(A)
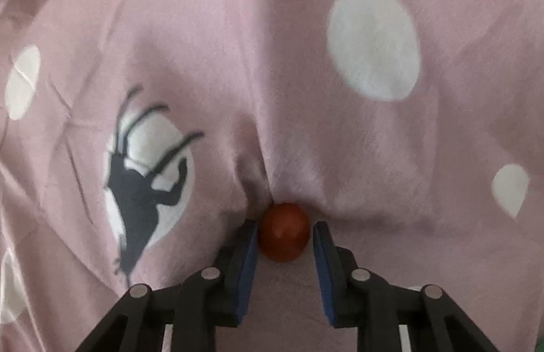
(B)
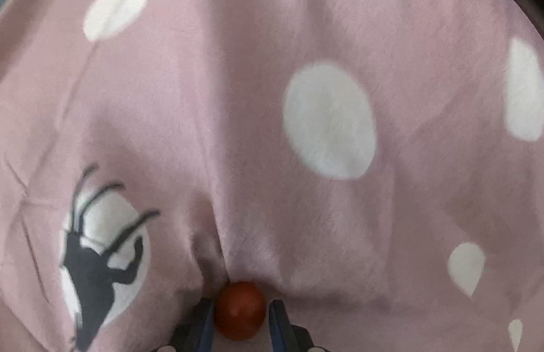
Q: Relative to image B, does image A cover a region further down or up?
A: down
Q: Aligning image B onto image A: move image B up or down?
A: up
